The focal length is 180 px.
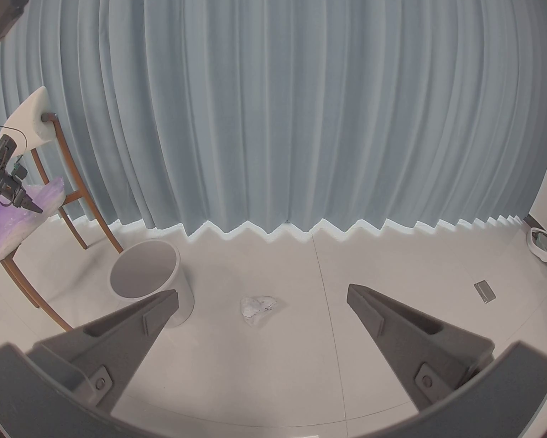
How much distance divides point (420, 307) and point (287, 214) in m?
0.707

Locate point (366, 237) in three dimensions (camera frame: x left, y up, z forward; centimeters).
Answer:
(-47.3, -9.6, 88.3)

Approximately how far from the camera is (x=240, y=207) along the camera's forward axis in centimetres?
87.9

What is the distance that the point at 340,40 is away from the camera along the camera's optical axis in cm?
43.3

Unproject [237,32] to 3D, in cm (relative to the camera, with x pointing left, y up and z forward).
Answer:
(12.1, 65.2, 45.4)

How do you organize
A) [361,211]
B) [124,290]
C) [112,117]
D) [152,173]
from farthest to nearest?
[361,211] > [152,173] > [112,117] > [124,290]

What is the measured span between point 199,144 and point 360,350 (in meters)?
0.940

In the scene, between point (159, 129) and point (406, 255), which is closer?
point (159, 129)

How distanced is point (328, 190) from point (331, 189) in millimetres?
14

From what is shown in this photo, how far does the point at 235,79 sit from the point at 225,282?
77.3 cm

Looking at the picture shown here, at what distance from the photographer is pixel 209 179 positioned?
75.0cm

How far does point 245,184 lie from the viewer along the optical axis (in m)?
0.821

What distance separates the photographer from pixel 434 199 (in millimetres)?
789

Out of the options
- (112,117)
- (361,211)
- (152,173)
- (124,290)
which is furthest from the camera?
(361,211)

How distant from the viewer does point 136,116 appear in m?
0.554

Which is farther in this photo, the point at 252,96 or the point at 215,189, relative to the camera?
the point at 215,189

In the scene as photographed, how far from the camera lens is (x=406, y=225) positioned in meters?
0.896

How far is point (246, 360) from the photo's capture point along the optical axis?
1.549 feet

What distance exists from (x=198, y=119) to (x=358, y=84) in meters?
0.612

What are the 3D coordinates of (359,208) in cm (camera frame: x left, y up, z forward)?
(-40.9, 4.4, 83.1)

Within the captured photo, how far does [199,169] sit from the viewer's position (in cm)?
77.3

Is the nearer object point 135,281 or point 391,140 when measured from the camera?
point 135,281

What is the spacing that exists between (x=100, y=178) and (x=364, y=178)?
50.96 inches
